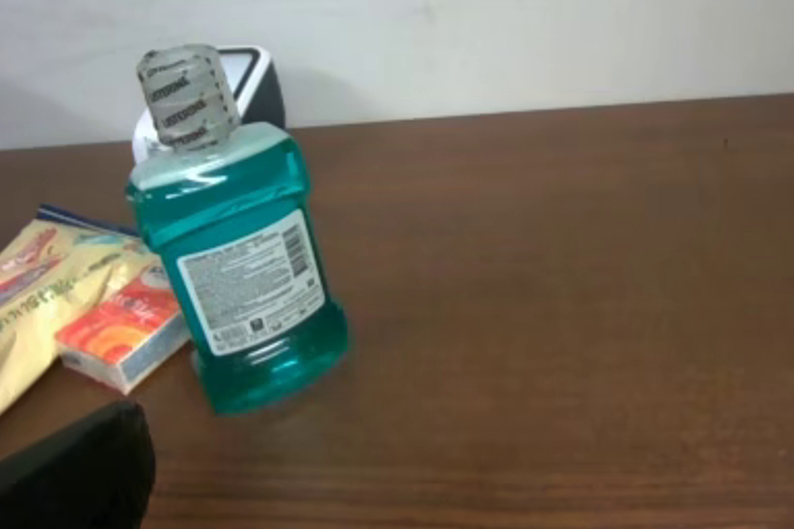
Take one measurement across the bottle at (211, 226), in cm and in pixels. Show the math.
True size ~ 6.8 cm
Endpoints: (151, 248), (307, 192)
Size in pixels = sqrt((307 - 151)**2 + (248 - 192)**2) = 166 px
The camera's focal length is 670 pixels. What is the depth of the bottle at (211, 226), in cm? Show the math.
Distance = focal length * true size / size in pixels = 670 * 6.8 / 166 = 27.4 cm
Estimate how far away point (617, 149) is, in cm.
54.2
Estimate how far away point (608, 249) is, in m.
0.42
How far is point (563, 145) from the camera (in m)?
0.56
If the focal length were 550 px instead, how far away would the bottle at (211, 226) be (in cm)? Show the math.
Distance = focal length * true size / size in pixels = 550 * 6.8 / 166 = 22.5 cm
